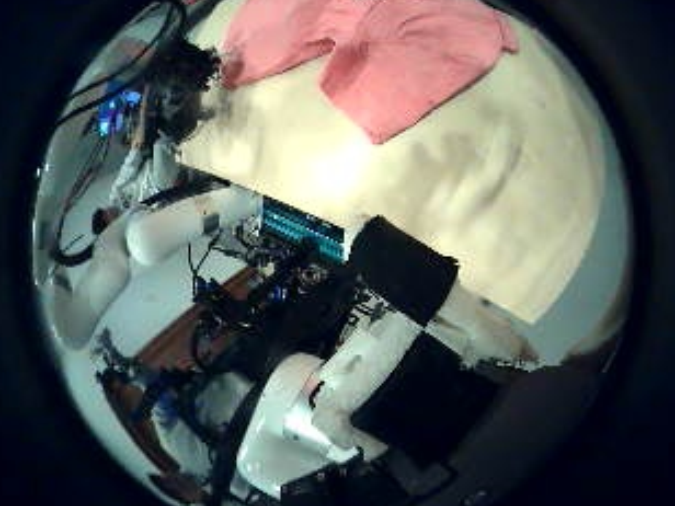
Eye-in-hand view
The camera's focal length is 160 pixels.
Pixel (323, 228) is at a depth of 0.378 meters.
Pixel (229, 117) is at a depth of 0.263 meters.
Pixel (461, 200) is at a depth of 0.198 meters.
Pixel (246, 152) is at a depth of 0.296 meters.
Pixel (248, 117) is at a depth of 0.250 meters.
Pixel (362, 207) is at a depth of 0.265 meters.
